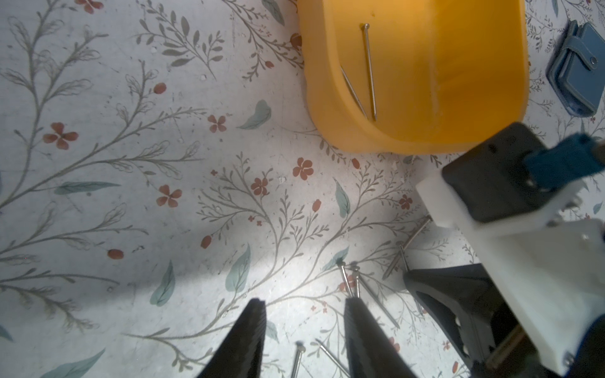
Calculate the tool-frame translation, excluding approach, that aligns the gripper with the nail at [366, 25]. Round it. The offset is 2 in to the right and 5 in up.
Along the approach vector, what's the offset from the TCP to the nail at [366, 25]? Round it. 6 in more.
